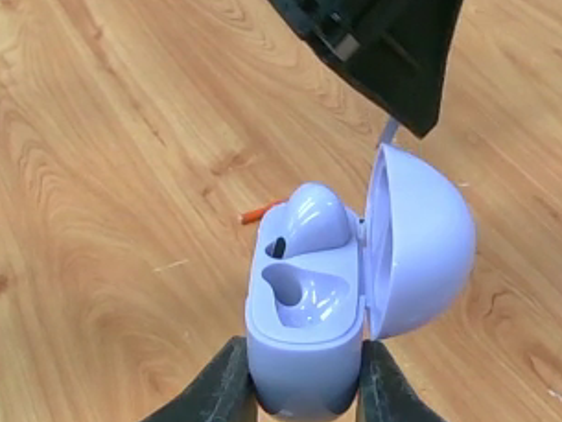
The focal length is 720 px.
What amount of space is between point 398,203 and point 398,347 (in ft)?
0.95

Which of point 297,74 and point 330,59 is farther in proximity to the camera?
point 297,74

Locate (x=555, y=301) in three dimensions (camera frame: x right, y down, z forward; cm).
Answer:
(16.2, 5.3, 40.8)

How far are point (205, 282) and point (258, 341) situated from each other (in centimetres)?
32.2

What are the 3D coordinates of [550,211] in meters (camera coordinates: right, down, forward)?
(0.177, 0.000, 0.459)

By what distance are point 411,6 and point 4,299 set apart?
294 millimetres

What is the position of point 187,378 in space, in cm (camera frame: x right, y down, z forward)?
(-5.1, 9.2, 39.0)

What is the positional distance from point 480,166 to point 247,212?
6.47 inches

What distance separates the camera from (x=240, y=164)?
51.0cm

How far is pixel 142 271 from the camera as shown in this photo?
44.6 cm

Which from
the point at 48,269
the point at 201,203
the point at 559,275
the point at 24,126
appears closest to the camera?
the point at 559,275

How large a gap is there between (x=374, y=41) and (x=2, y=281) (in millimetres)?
280

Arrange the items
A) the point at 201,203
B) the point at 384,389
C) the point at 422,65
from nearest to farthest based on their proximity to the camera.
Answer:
1. the point at 384,389
2. the point at 422,65
3. the point at 201,203

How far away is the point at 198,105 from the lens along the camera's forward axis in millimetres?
559

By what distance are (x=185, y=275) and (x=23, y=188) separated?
0.14 m

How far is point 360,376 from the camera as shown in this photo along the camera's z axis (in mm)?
124

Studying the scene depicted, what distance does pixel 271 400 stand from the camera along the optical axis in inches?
4.82

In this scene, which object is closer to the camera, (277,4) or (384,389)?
(384,389)

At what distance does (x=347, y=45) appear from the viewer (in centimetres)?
28.0

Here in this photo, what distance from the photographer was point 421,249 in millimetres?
114

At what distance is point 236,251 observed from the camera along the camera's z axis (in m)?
0.45

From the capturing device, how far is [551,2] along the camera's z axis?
2.091ft

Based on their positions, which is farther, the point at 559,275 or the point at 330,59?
the point at 559,275
